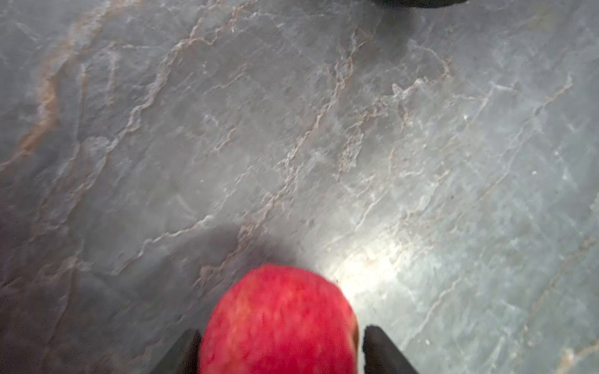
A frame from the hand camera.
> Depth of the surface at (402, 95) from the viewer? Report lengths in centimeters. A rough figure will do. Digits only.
15
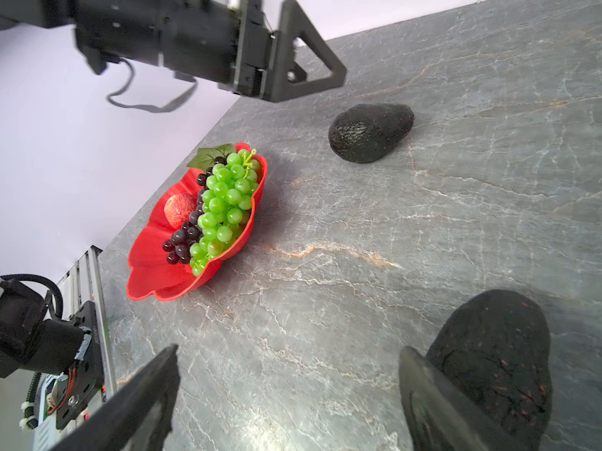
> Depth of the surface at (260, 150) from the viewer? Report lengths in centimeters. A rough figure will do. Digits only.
46
